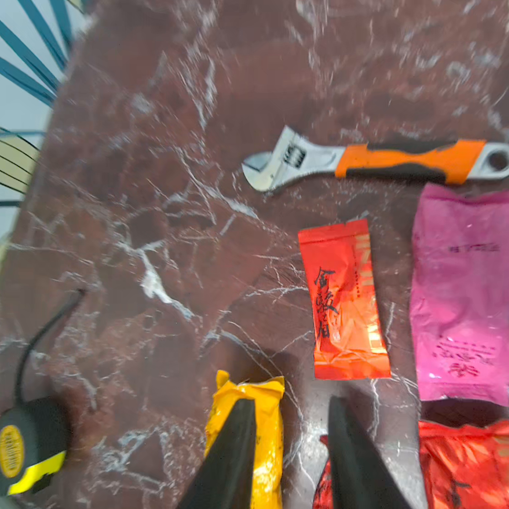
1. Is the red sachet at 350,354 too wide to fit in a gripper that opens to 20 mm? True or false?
True
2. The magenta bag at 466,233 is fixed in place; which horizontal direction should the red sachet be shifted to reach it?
Right
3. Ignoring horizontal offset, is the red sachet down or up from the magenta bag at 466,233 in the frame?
Down
